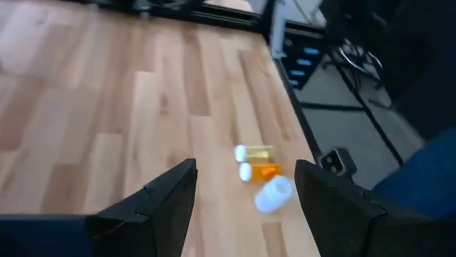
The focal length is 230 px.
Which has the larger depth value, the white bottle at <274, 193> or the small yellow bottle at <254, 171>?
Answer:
small yellow bottle
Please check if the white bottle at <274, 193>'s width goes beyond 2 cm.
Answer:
Yes.
